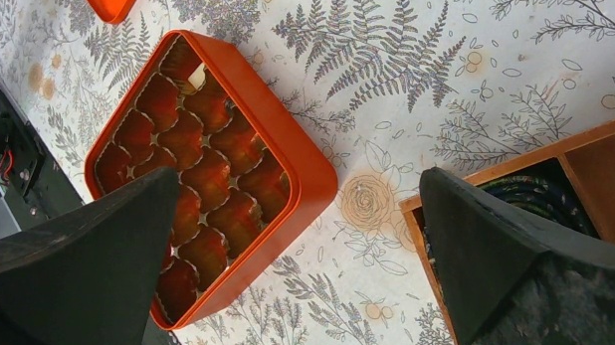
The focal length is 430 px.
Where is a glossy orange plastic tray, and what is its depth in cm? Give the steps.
Location: (201, 121)
Edge pixels: (123, 98), (264, 268)
Size in pixels = √((264 - 123)² + (268 - 98)²) = 221 px
Physical size ≈ 19.4 cm
Distance = focal length × physical size / size in pixels = 430 × 19.4 / 221 = 37.7 cm
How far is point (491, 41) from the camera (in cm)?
27.6
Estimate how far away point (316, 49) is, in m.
0.346
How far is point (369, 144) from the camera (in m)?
0.318
